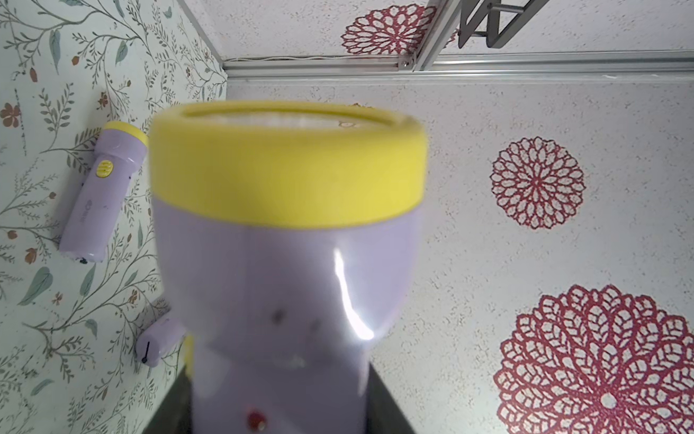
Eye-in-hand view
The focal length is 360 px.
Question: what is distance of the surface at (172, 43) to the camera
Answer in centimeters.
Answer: 41.3 centimeters

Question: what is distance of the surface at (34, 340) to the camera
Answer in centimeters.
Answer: 24.4 centimeters

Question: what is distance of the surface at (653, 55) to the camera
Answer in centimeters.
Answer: 72.3 centimeters

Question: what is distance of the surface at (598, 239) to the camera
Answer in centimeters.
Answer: 76.1 centimeters

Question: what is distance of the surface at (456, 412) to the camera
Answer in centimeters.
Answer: 75.9 centimeters

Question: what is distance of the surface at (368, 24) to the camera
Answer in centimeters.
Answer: 59.9 centimeters

